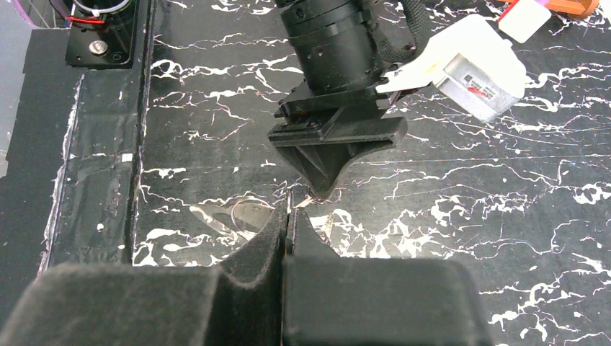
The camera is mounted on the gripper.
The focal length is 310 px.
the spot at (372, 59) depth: 205 millimetres
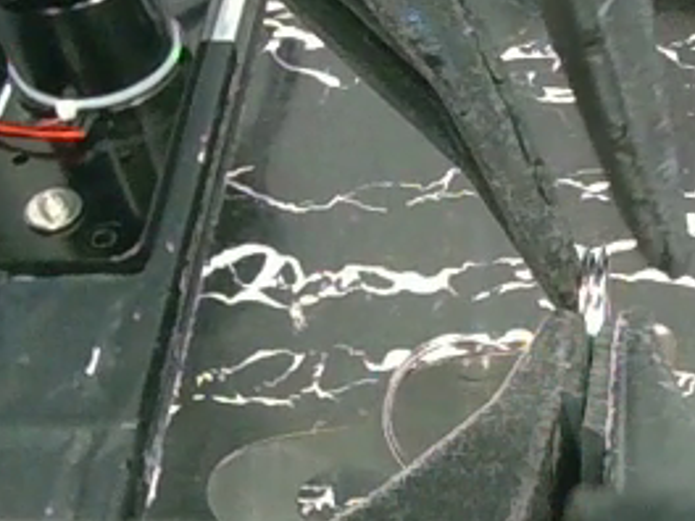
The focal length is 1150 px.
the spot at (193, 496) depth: 391 millimetres
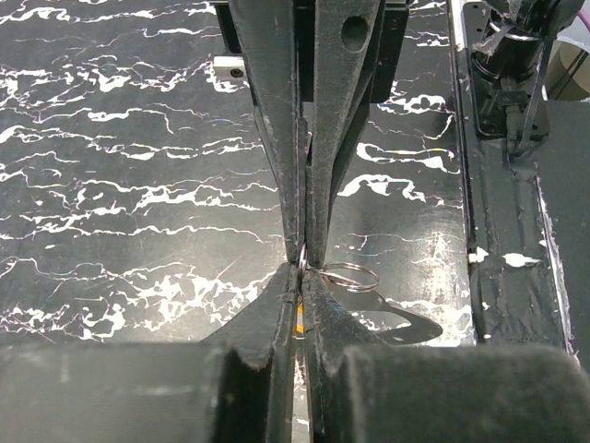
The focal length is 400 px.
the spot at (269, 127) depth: 128 millimetres
